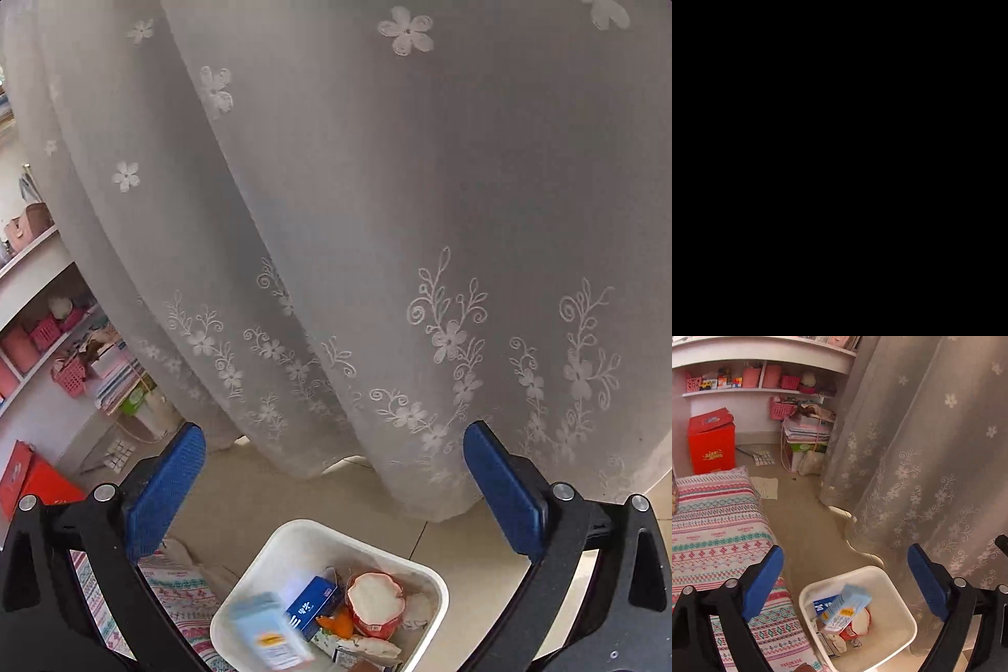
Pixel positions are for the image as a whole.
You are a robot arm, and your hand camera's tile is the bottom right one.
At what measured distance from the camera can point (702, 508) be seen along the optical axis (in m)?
0.356

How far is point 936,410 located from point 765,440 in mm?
1154

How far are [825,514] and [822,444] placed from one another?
0.374m

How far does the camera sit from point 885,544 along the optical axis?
25.47 inches

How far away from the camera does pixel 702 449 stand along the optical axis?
0.622m

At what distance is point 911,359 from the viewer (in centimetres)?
38.6

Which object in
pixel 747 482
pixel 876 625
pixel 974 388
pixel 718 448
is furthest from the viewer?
pixel 718 448

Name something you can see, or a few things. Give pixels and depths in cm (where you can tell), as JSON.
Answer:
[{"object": "milk carton", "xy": [846, 607]}, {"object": "bin", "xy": [901, 608], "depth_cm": 34.0}, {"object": "patterned cloth", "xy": [694, 534]}]

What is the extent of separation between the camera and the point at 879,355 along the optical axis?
1.427ft

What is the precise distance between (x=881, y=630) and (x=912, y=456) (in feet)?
1.636

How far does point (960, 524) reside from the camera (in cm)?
32.2

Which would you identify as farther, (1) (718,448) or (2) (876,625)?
(1) (718,448)

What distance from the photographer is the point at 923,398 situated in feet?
1.126

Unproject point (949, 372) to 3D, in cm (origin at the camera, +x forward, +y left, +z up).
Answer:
(26.7, -26.6, 32.0)

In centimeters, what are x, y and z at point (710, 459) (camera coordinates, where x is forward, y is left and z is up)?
(69.4, 67.1, 22.1)

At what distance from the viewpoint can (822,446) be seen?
0.907 meters

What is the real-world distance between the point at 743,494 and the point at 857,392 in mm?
554

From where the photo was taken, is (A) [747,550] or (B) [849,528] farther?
(B) [849,528]
